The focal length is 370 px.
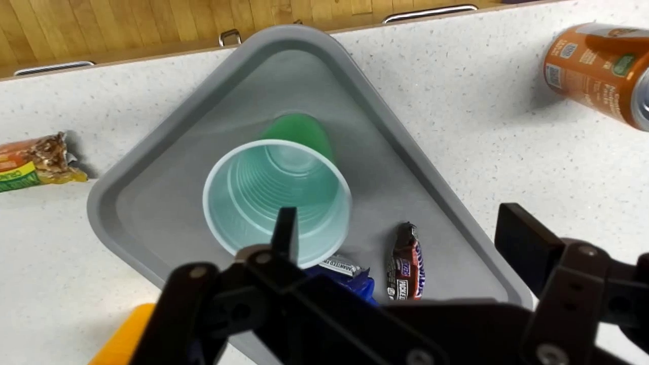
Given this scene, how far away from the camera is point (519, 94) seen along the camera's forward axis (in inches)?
12.37

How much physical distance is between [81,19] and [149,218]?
105.0cm

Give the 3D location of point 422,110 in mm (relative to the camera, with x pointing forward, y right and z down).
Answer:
(322, 82, -59)

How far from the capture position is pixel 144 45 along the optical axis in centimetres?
113.3

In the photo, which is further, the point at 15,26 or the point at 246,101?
the point at 15,26

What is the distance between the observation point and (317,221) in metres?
0.278

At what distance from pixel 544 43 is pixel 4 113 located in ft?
1.538

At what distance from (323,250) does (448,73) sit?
181 mm

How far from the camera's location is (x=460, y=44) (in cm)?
29.8

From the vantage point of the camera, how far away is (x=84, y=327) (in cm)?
45.0

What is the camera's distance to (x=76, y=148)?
0.346 m

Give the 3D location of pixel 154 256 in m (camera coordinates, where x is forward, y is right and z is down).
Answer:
(0.394, -0.184, 0.084)

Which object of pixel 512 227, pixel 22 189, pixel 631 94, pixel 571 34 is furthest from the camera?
pixel 22 189

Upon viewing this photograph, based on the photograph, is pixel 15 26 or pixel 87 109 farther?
pixel 15 26

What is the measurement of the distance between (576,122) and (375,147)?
0.578 feet

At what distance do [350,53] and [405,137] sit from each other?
83 mm

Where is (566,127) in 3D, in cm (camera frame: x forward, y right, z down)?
(32.6, 20.9, -4.5)

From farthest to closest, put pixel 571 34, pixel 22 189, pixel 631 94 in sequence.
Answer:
pixel 22 189
pixel 571 34
pixel 631 94

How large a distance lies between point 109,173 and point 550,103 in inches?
15.52

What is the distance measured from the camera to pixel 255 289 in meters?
0.106

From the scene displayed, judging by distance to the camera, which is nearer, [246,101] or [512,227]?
[512,227]

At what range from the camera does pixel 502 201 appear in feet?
1.178

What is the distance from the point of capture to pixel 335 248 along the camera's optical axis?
0.239m
